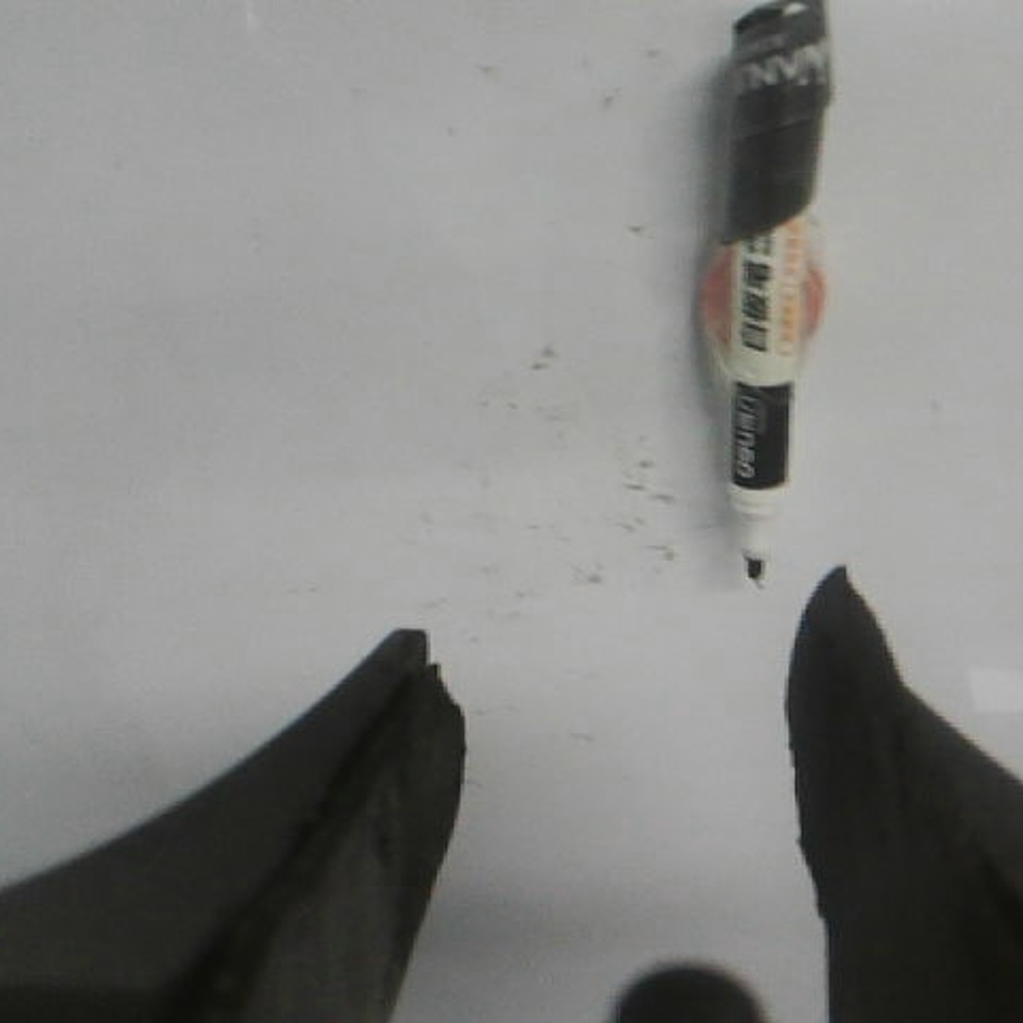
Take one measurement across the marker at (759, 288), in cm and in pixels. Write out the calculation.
Actual size ≈ 2.9 cm
Edge pixels: (703, 282), (824, 296)
Size in pixels = √((824 - 703)² + (296 - 282)²) = 122 px
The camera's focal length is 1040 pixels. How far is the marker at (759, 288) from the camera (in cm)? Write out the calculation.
Depth = focal length × actual size / size in pixels = 1040 × 2.9 / 122 = 24.7 cm
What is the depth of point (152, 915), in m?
0.07
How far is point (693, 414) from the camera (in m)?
0.28
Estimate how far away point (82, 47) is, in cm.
24.3
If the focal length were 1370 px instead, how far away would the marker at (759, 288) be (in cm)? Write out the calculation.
Depth = focal length × actual size / size in pixels = 1370 × 2.9 / 122 = 32.6 cm
